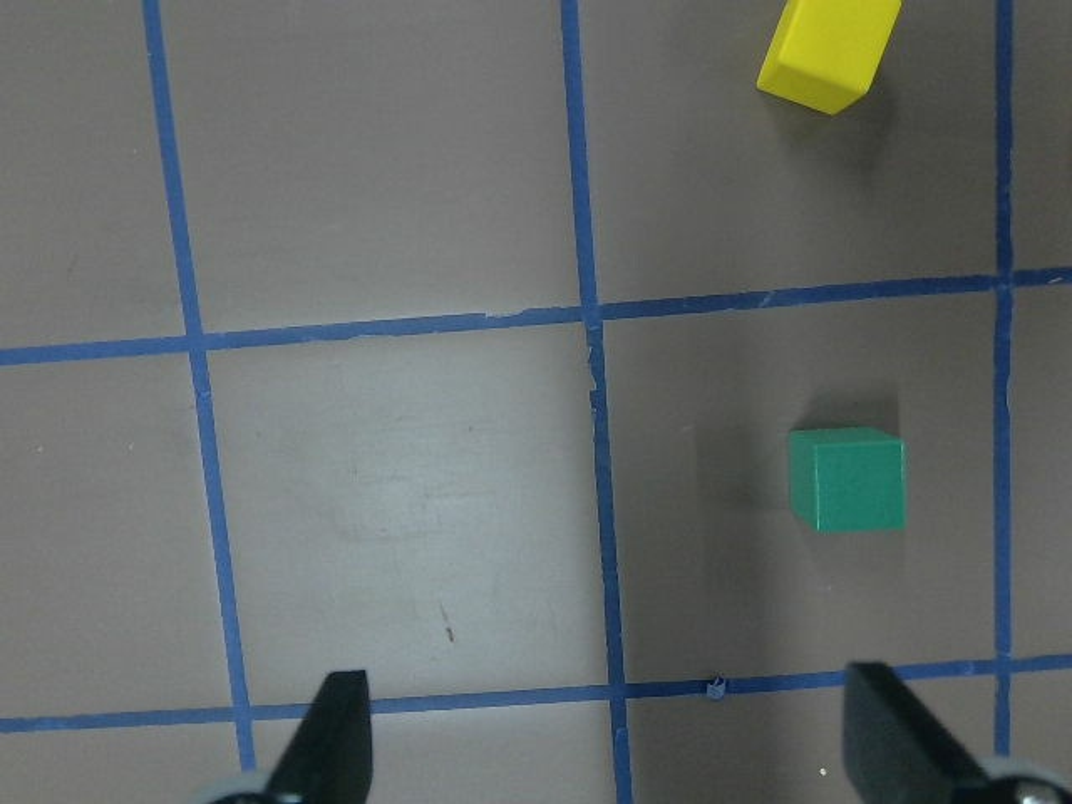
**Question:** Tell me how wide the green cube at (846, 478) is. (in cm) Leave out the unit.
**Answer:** 6.2

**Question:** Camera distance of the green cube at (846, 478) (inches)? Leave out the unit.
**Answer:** 16.4

